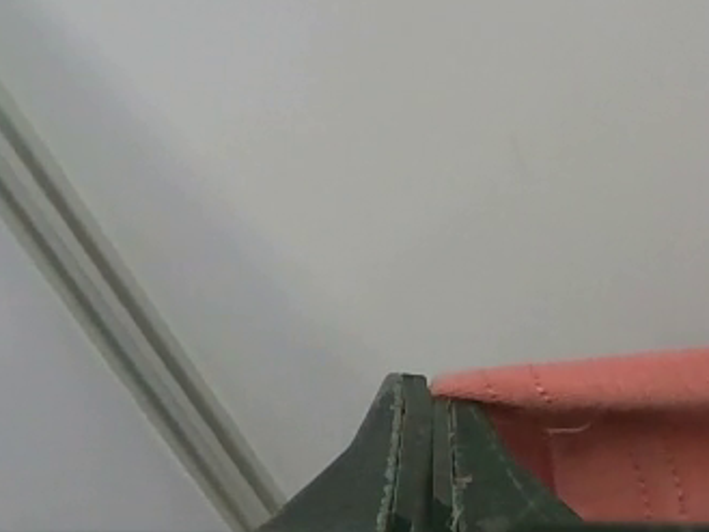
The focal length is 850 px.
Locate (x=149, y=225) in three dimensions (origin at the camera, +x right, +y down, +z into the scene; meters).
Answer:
(-0.114, -0.023, 0.495)

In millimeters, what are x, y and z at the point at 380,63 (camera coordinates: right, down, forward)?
(12, -91, 388)

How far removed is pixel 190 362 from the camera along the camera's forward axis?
539mm

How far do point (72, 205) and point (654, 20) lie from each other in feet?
1.095

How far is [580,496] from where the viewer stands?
0.157m

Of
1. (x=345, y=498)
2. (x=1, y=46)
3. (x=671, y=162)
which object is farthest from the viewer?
(x=1, y=46)

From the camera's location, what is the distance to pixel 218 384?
1.780 ft

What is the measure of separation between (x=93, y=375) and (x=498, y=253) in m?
0.257

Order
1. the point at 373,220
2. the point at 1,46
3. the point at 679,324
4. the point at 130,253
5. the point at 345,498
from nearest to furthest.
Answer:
the point at 345,498 → the point at 679,324 → the point at 373,220 → the point at 1,46 → the point at 130,253

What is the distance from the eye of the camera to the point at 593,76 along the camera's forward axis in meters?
0.351

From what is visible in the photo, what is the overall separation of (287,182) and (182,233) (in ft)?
0.268

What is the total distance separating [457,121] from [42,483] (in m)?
0.296

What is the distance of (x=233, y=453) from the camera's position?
55.3cm

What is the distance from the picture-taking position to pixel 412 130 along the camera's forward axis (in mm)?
399

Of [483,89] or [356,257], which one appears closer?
[483,89]

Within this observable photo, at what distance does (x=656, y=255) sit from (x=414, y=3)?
0.515 feet

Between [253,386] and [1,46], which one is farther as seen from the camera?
[253,386]

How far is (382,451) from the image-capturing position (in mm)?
108

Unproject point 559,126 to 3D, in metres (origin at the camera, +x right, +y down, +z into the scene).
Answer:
(0.090, -0.062, 0.368)

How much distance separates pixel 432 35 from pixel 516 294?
133 millimetres

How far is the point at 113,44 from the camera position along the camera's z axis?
1.449 ft

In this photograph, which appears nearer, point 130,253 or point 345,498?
point 345,498

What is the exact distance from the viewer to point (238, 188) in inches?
17.98
